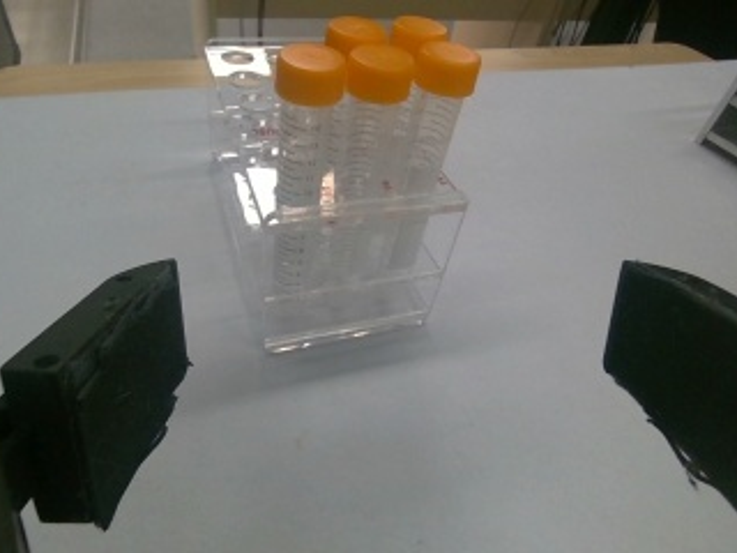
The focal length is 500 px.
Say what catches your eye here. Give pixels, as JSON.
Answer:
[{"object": "clear rack", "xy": [344, 247]}]

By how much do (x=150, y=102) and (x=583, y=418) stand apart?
0.338 metres

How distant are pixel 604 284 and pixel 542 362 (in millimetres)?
77

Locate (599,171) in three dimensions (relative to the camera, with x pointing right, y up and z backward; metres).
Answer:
(0.168, 0.076, -0.371)

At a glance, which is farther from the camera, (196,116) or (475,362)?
(196,116)

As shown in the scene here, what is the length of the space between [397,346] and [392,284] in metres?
0.032

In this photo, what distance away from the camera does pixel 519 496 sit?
188mm

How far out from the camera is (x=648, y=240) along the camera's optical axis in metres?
0.318

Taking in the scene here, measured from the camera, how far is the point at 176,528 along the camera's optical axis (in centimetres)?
16.1

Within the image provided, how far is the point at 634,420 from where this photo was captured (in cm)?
22.1

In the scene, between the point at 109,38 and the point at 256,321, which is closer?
the point at 256,321

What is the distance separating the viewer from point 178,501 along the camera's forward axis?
167 mm

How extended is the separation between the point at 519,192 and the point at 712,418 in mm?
272

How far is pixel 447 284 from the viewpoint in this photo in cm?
26.3

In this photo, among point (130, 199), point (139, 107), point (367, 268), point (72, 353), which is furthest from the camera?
point (139, 107)

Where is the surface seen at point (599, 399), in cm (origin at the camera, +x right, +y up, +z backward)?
(10.2, -5.4, -22.6)

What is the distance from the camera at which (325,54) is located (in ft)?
0.496

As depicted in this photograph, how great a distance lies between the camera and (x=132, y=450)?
2.91 inches
